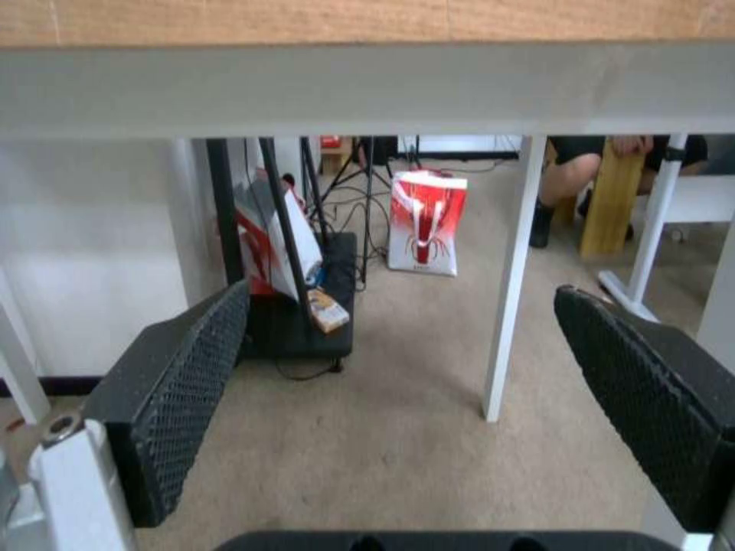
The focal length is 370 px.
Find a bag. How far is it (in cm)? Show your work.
Location: (427, 200)
Edge pixels: (390, 217), (456, 225)
Size in pixels = sqrt((456 - 390)^2 + (225 - 217)^2) = 66 px
Actual size ≈ 26.2 cm
Depth = focal length * actual size / size in pixels = 370 * 26.2 / 66 = 146.9 cm
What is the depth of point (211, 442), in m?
0.93
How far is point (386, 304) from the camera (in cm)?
139.8
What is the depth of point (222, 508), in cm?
80.5
